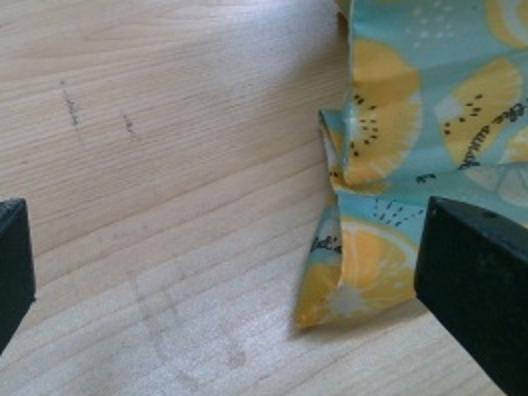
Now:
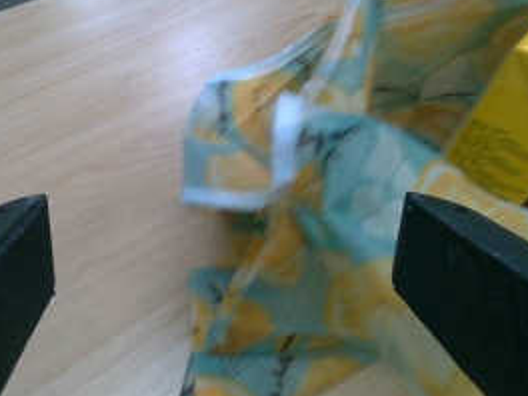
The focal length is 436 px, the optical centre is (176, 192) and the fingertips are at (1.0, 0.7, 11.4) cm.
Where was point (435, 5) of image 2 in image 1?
out of view
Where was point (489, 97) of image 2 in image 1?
out of view
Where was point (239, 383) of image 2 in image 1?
[402, 234]
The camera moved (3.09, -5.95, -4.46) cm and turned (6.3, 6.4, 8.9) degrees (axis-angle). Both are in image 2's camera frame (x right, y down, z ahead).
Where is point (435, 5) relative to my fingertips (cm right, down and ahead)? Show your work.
In image 1: out of view, so can't triangulate
Estimated depth ≈ 20.3 cm
Right of the camera ≈ 12.2 cm
Down from the camera ≈ -8.8 cm
From the fingertips = (right, down, depth) − fingertips = (12.2, -8.8, 20.3) − (1.0, 0.7, 11.4) = (11.2, -9.5, 8.9) cm
Between the fingers? no
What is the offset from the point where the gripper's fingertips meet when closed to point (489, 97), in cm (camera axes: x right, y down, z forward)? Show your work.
In image 1: out of view, so can't triangulate
Estimated depth ≈ 18.7 cm
Right of the camera ≈ 13.6 cm
Down from the camera ≈ -4.1 cm
From the fingertips = (right, down, depth) − fingertips = (13.6, -4.1, 18.7) − (1.0, 0.7, 11.4) = (12.6, -4.8, 7.3) cm
Between the fingers? no
